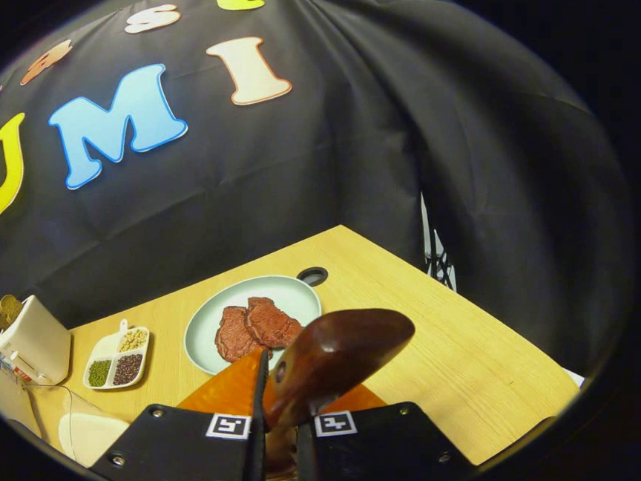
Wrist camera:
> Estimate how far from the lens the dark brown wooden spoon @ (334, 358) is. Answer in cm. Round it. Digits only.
5
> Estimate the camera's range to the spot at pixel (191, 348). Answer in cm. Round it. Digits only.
26
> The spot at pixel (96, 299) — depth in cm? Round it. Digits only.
41
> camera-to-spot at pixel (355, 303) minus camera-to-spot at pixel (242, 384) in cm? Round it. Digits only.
24
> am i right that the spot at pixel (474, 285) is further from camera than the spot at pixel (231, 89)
Yep.
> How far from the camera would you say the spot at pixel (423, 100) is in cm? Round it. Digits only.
45
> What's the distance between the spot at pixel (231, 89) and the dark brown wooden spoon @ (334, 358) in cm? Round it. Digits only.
66
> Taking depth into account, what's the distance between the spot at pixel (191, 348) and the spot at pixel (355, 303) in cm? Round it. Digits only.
24
